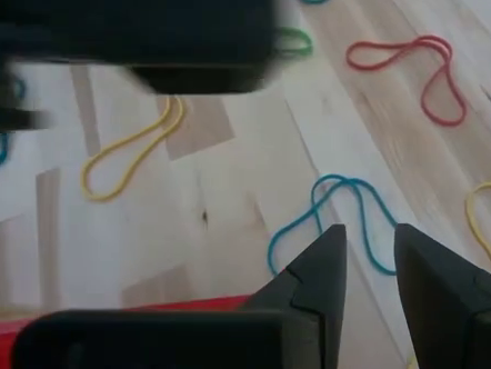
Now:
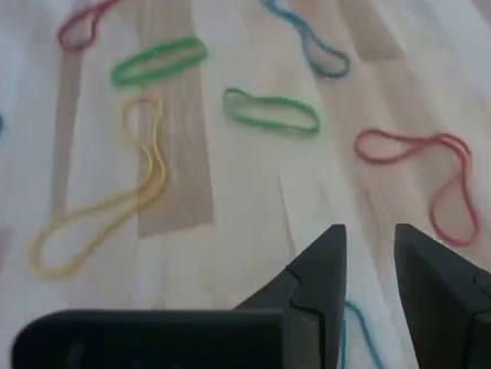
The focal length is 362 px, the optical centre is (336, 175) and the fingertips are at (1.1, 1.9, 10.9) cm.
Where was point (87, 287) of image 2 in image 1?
[135, 203]
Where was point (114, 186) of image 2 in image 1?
[140, 120]
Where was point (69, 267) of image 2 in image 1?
[115, 190]
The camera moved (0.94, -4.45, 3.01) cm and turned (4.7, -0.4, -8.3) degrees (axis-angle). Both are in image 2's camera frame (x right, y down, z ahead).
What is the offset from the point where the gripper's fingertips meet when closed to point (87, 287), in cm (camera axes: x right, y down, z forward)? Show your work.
In image 1: (135, 203)
Lens distortion: small
Corrected for the turn = (135, 203) rotated by (-4.7, 0.4, 8.3) degrees = (133, 203)
Disparity in y = 203 − 287 = -84 px
Pixels from centre = 203 − 175 = 28 px
Depth = (focal length × move down − pixels from centre × move ahead) / disparity = (362 × (-4.45) − 28 × 3.01) / (-84) = (-1610.9 − 84.28) / (-84) = -1695.18 / (-84) = 20.2 cm
Right of the camera ≈ -14.1 cm
Down from the camera ≈ 6.3 cm
From the fingertips = (right, down, depth) − fingertips = (-14.1, 6.3, 20.2) − (1.1, 1.9, 10.9) = (-15.2, 4.4, 9.3) cm
Between the fingers? no
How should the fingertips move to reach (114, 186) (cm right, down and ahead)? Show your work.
In image 1: (140, 120)
Lens distortion: small
Corrected for the turn = (140, 120) rotated by (-4.7, 0.4, 8.3) degrees = (153, 123)
Disparity in y = 123 − 186 = -63 px
Pixels from centre = 123 − 175 = -52 px
Depth = (focal length × move down − pixels from centre × move ahead) / disparity = (362 × (-4.45) − (-52) × 3.01) / (-63) = (-1610.9 − (-156.52)) / (-63) = -1454.38 / (-63) = 23.1 cm
Right of the camera = (x − centre x) × depth / focal length = (114 − 336) × 23.1 / 362 = -14.2 cm
Down from the camera = (y − centre y) × depth / focal length = (186 − 175) × 23.1 / 362 = 0.7 cm
From the fingertips = (right, down, depth) − fingertips = (-14.2, 0.7, 23.1) − (1.1, 1.9, 10.9) = (-15.3, -1.2, 12.2) cm
Between the fingers? no
